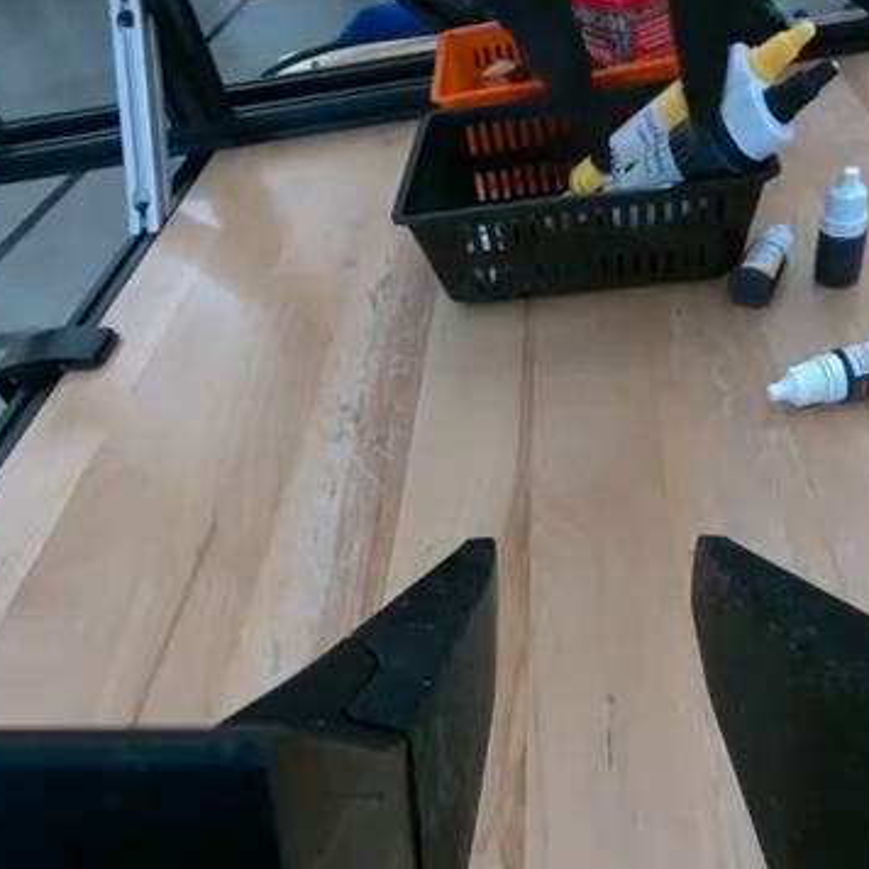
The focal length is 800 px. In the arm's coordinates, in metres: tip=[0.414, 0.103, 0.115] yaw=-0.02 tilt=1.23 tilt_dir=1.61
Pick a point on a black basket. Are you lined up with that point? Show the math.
Black basket: at (572, 223)
Going straight down, the gripper lands: below the picture
Error right in the picture ~ 0.001 m
Error up in the picture ~ 0.236 m
Picture right, in the arm's axes = (cos(yaw), sin(yaw)) = (cos(-0.02), sin(-0.02)) = (1.000, -0.020)
Picture up, in the arm's axes = (-sin(yaw), cos(yaw)) = (0.020, 1.000)
Move = error right * picture right + error up * picture up = 0.001 * (1.000, -0.020) + 0.236 * (0.020, 1.000) = (0.006, 0.236) m
New position = tip + move = (0.414, 0.103) + (0.006, 0.236) = (0.420, 0.339) m
Length of the move = sqrt(0.006**2 + 0.236**2) = 0.236 m
Lined up (within 0.02 m)? 0.236 >= 0.02, so no
